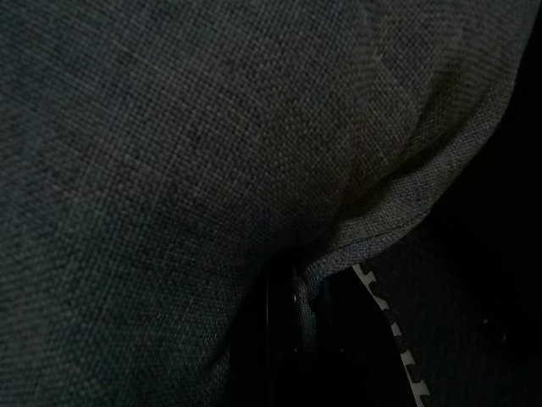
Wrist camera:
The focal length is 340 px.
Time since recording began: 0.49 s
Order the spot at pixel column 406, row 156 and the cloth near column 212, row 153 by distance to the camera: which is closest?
the cloth near column 212, row 153
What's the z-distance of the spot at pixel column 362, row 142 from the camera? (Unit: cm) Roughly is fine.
6 cm
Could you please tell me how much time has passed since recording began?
0.49 seconds have passed since recording began.
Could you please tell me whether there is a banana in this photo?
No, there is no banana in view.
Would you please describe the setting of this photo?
A very dark, dimly lit scene
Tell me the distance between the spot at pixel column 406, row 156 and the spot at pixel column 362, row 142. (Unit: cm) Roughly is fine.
2 cm
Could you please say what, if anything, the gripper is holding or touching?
The gripper appears to be touching a piece of grey woven fabric.
